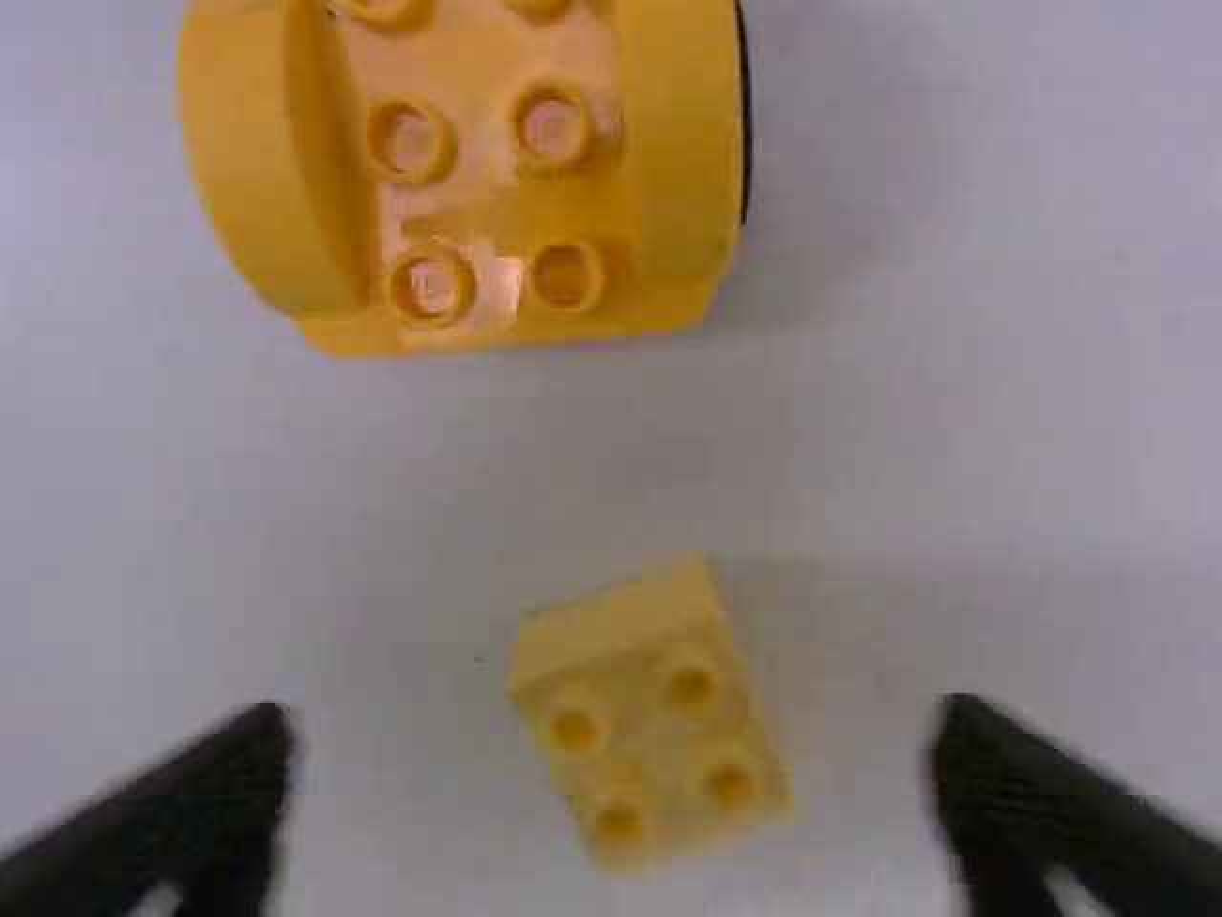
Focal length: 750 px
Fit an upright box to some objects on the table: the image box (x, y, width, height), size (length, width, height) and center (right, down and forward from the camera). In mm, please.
1. yellow toy brick: [508, 562, 282, 307], [32, 29, 25], [6, 36, 110] mm

